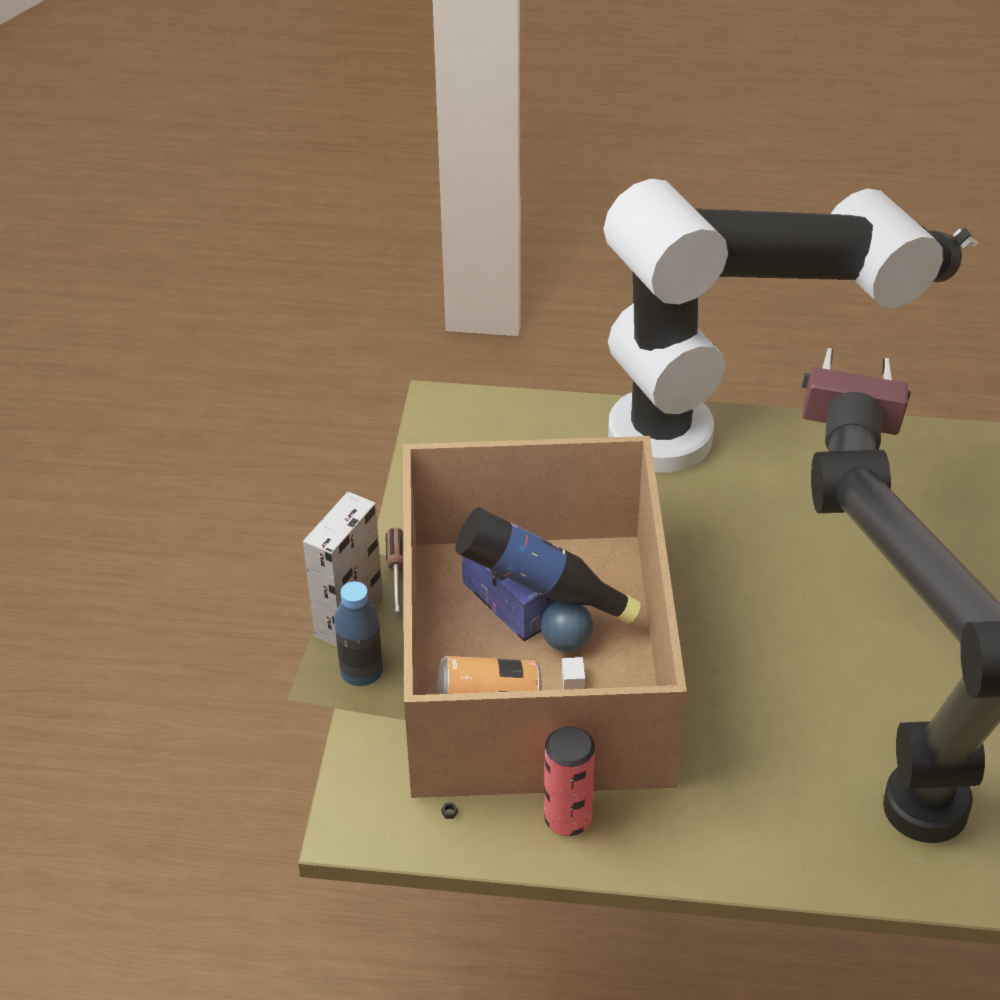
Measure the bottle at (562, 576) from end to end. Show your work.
Actual size: about 23.8 cm
Endpoints: (462, 527), (637, 614)
Size in the image = sqrt((637 - 462)^2 + (614 - 527)^2) = 195 px
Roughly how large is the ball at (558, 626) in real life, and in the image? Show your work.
Actual size: about 6.0 cm
Endpoints: (541, 625), (592, 630)
Size in the image = sqrt((592 - 541)^2 + (630 - 625)^2) = 51 px
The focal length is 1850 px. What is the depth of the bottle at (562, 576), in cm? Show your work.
Depth = focal length * actual size / size in the image = 1850 * 23.8 / 195 = 225.8 cm
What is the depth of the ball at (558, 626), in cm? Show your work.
Depth = focal length * actual size / size in the image = 1850 * 6.0 / 51 = 217.6 cm
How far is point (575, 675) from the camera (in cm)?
216.9
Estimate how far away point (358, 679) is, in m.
2.183
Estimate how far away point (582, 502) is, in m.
2.311
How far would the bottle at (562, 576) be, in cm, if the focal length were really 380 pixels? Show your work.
Depth = focal length * actual size / size in the image = 380 * 23.8 / 195 = 46.4 cm
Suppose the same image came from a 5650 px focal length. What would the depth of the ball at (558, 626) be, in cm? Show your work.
Depth = focal length * actual size / size in the image = 5650 * 6.0 / 51 = 664.7 cm
